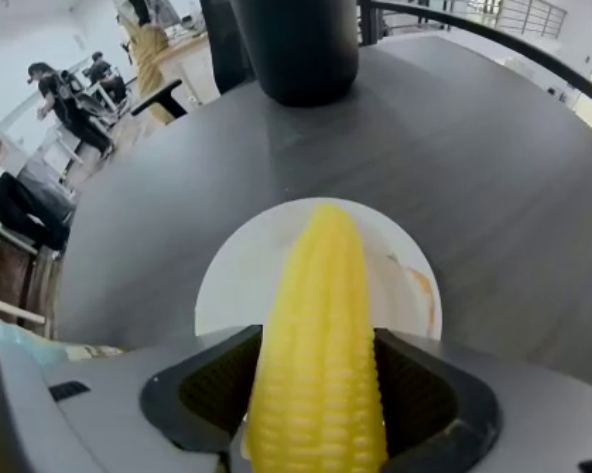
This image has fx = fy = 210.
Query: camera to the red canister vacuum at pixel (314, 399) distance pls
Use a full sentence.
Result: I can't see the red canister vacuum here.
Query: Can you see a white plate? Reply YES or NO.
Result: YES
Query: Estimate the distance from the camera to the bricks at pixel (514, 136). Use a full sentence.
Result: I can't spot any bricks.
